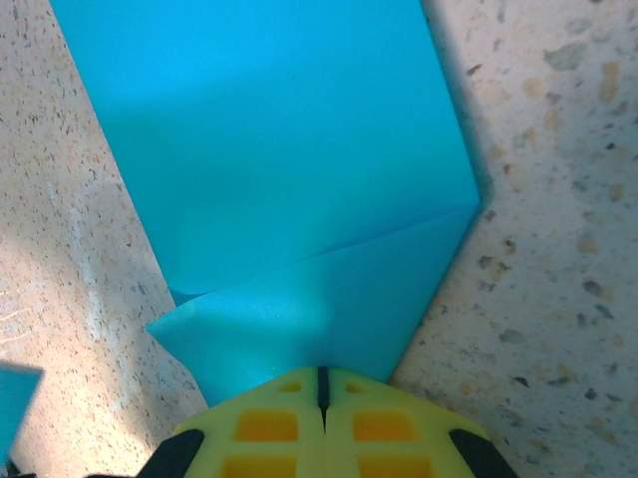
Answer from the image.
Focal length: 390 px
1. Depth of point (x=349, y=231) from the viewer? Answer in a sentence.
The camera is separated from point (x=349, y=231) by 7.7 centimetres.
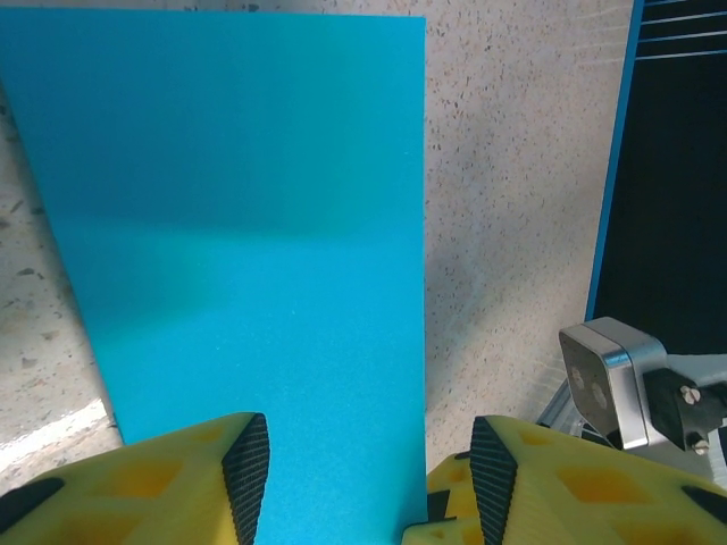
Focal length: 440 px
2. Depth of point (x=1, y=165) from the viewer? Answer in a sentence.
The camera is separated from point (x=1, y=165) by 9.1 centimetres.
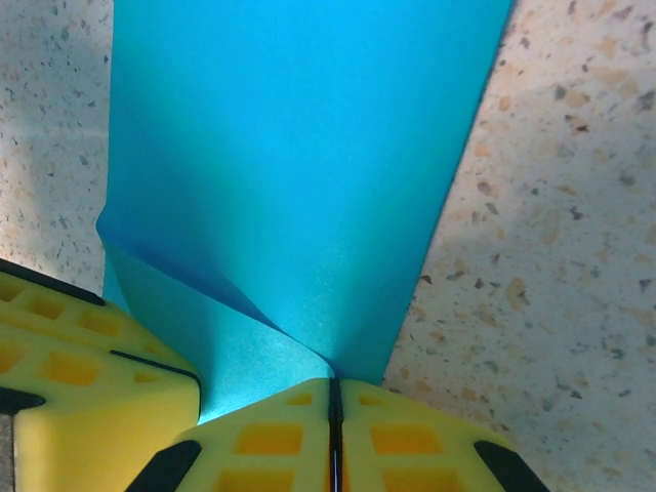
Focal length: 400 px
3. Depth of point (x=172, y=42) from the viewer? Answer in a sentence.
The camera is separated from point (x=172, y=42) by 9.5 centimetres.
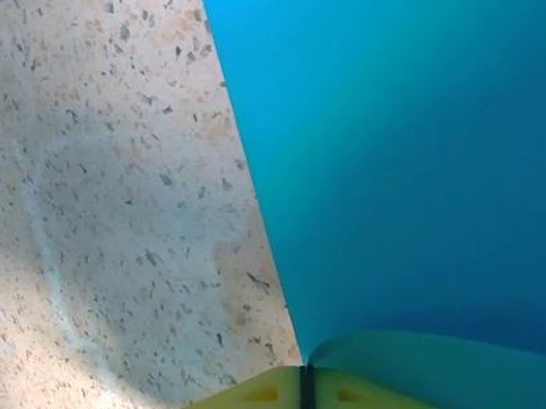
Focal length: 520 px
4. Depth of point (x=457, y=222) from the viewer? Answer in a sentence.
The camera is separated from point (x=457, y=222) by 7.7 centimetres.
